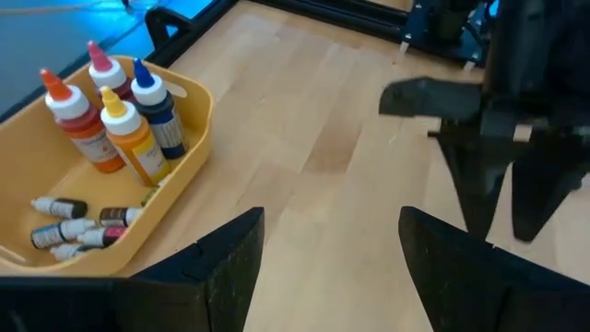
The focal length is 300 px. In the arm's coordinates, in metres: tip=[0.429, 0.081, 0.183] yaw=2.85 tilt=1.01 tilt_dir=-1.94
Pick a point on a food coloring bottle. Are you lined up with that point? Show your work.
Food coloring bottle: at (130, 134)
Where the gripper would land if lowered vertically: (287, 321)
Error right in the image ~ -0.142 m
Error up in the image ~ 0.126 m
Image right, in the arm's axes = (cos(yaw), sin(yaw)) = (cos(2.85), sin(2.85)) = (-0.958, 0.287)
Image up, in the arm's axes = (-sin(yaw), cos(yaw)) = (-0.287, -0.958)
Move = error right * image right + error up * image up = -0.142 * (-0.958, 0.287) + 0.126 * (-0.287, -0.958) = (0.100, -0.161) m
Goal = tip + move = (0.429, 0.081) + (0.100, -0.161) = (0.529, -0.080) m
Distance to move = sqrt(0.100**2 + (-0.161)**2) = 0.190 m
Lined up (within 0.02 m)? 0.190 >= 0.02, so no
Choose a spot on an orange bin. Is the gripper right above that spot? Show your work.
Orange bin: at (48, 170)
Where the gripper would land if lowered vertically: (287, 321)
Error right in the image ~ -0.242 m
Error up in the image ~ 0.127 m
Image right, in the arm's axes = (cos(yaw), sin(yaw)) = (cos(2.85), sin(2.85)) = (-0.958, 0.287)
Image up, in the arm's axes = (-sin(yaw), cos(yaw)) = (-0.287, -0.958)
Move = error right * image right + error up * image up = -0.242 * (-0.958, 0.287) + 0.127 * (-0.287, -0.958) = (0.195, -0.191) m
Goal = tip + move = (0.429, 0.081) + (0.195, -0.191) = (0.624, -0.110) m
Distance to move = sqrt(0.195**2 + (-0.191)**2) = 0.273 m
Lined up (within 0.02 m)? 0.273 >= 0.02, so no
